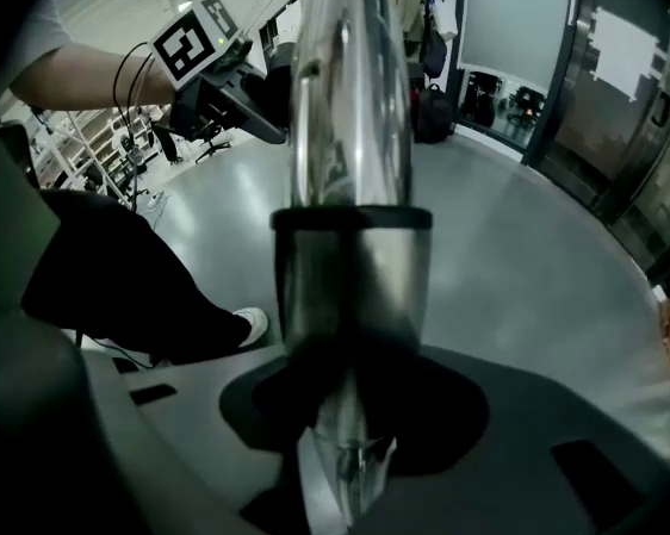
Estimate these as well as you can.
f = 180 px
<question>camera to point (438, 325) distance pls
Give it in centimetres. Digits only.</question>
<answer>48.2</answer>
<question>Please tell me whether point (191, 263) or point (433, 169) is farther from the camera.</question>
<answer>point (433, 169)</answer>
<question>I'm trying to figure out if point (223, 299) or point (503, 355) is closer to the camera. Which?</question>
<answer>point (503, 355)</answer>
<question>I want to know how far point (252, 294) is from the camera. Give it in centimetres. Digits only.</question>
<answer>60.9</answer>
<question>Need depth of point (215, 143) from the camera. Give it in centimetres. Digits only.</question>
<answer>227.2</answer>
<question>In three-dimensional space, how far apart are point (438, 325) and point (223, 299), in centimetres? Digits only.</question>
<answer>72.6</answer>
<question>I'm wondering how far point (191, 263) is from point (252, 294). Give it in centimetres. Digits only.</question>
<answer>40.9</answer>
